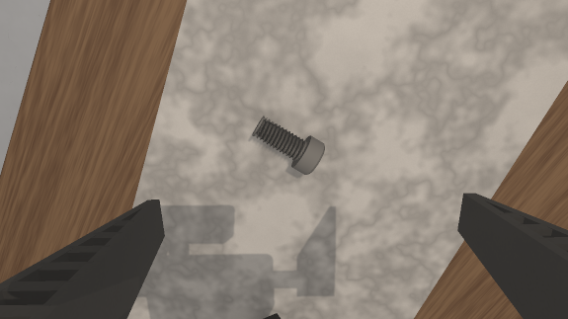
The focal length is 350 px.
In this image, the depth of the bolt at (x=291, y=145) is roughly 22.9 cm.
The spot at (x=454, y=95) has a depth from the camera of 23.5 cm.
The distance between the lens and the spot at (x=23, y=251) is 28.7 cm.
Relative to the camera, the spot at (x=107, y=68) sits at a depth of 23.5 cm.
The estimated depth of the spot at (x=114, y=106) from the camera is 24.4 cm.
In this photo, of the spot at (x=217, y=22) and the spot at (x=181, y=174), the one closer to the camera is the spot at (x=217, y=22).
